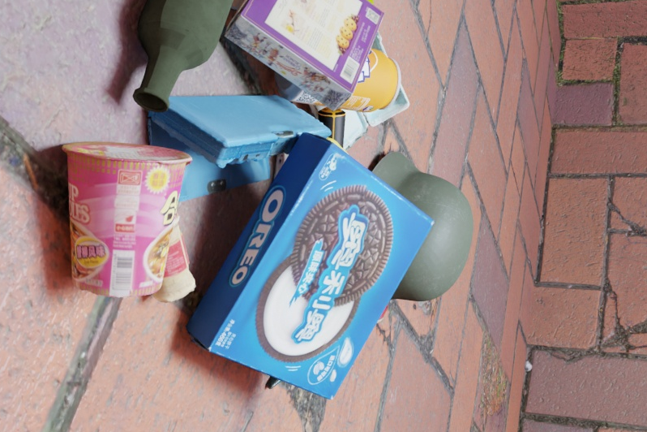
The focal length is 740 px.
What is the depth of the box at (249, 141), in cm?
76.9
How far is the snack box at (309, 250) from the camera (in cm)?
79.3
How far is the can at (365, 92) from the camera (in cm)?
89.9
